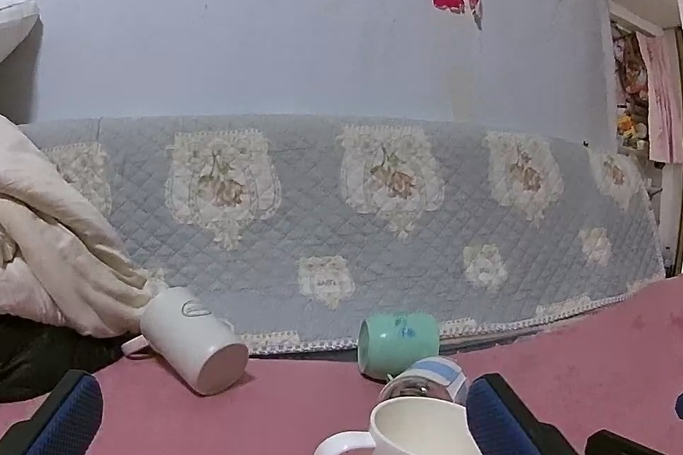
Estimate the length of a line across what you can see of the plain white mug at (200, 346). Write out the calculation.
True span ≈ 13.7 cm
Edges: (141, 313), (244, 371)
Apparent span = √((244 − 141)² + (371 − 313)²) = 118 px
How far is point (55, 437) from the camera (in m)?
0.08
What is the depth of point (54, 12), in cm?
72.1
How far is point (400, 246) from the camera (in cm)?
71.6
